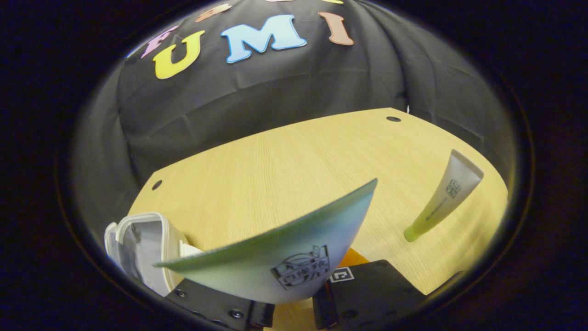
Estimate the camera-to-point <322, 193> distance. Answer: Point <322, 193> sits about 9.6 inches away.
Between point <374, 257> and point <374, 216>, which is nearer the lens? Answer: Point <374, 257>, I think.
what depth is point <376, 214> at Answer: That's 7.4 inches.
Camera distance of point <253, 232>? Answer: It's roughly 7.9 inches from the lens.
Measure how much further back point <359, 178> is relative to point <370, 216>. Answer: Just about 2.7 inches.
